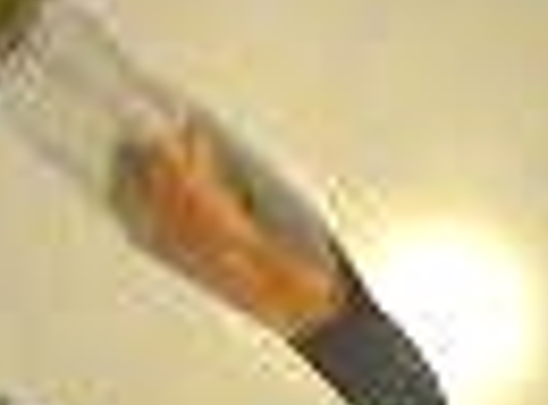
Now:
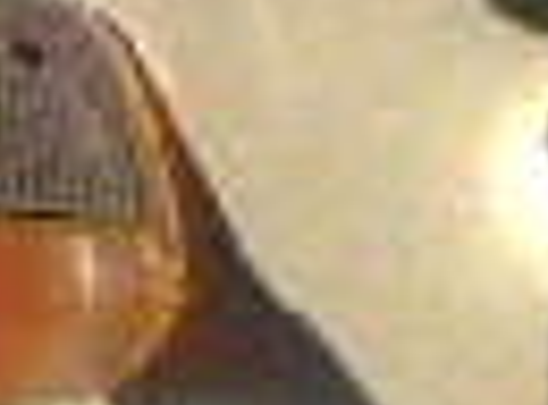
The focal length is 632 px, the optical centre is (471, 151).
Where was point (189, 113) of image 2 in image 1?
[343, 237]
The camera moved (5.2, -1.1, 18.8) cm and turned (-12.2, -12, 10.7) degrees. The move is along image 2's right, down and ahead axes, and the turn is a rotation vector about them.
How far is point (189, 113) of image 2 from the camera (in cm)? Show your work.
Same point in image 1: (343, 237)
Lens distortion: too large to triangulate
Estimated depth ≈ 10.1 cm
